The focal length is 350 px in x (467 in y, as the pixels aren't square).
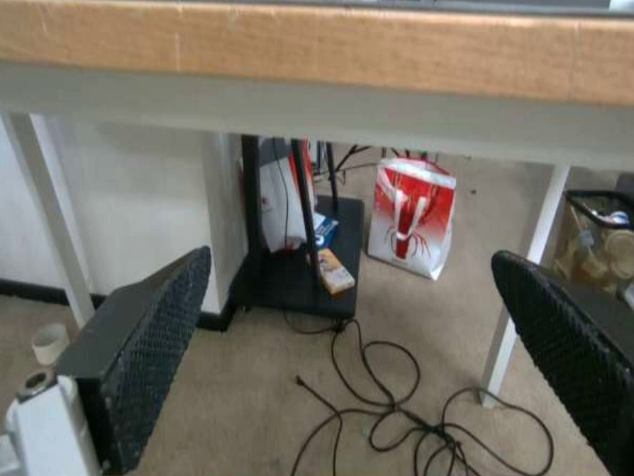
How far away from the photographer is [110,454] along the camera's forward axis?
0.068 metres

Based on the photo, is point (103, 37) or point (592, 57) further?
point (103, 37)

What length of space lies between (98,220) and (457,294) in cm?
122.8

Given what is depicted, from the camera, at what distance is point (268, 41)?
0.473 ft

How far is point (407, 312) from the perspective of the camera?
3.953 feet

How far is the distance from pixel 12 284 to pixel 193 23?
1.447 m

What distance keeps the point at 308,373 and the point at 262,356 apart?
0.145m

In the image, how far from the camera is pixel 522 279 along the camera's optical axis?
0.102 meters

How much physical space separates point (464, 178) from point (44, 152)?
81.59 inches

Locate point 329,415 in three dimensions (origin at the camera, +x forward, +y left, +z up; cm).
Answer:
(89.2, -3.2, -34.7)

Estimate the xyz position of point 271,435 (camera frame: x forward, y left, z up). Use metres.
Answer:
(0.849, 0.113, -0.368)

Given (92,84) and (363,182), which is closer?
(92,84)

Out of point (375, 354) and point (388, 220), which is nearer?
point (375, 354)

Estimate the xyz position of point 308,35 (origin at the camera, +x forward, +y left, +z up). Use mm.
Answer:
(139, 3, 61)

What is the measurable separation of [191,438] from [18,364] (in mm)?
577

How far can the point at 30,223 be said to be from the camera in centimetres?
107.4

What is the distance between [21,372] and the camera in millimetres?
966

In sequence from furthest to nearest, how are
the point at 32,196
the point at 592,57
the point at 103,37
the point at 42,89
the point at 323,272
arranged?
the point at 323,272 > the point at 32,196 > the point at 42,89 > the point at 103,37 > the point at 592,57

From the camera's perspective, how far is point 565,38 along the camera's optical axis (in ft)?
0.402

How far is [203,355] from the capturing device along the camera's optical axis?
103.0 cm

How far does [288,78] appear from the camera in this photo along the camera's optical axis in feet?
0.486

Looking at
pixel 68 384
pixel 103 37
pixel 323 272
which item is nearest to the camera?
pixel 68 384

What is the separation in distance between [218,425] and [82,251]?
0.620 meters
